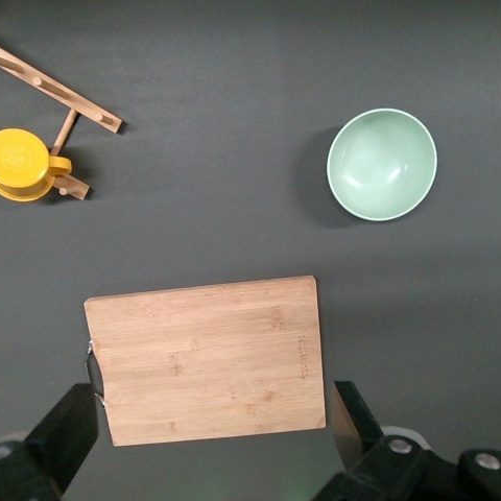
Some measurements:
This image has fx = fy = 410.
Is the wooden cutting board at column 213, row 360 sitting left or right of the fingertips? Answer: left
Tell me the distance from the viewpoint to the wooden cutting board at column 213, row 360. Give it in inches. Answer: 23.3
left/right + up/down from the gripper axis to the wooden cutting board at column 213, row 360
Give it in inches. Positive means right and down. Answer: -1.2, 5.1
